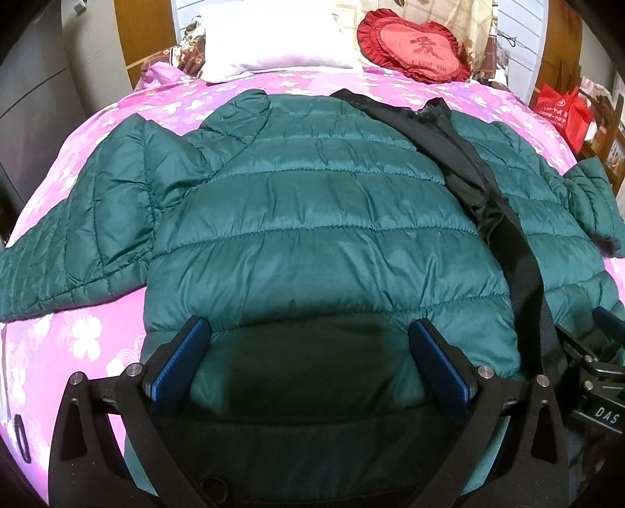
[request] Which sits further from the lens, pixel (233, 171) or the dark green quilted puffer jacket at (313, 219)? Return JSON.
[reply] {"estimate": "pixel (233, 171)"}
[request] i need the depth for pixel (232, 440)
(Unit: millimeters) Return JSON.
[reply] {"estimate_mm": 65}
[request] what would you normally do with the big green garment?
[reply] wear
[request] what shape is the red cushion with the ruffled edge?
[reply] heart
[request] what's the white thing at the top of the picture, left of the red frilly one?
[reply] a white pillow
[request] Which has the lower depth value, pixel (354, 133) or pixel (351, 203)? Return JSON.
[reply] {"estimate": "pixel (351, 203)"}
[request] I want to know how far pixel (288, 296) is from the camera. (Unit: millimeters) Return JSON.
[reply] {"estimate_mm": 102}
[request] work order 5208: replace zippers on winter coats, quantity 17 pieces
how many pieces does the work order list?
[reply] 17 pieces
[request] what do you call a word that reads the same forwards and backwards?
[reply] a palindrome
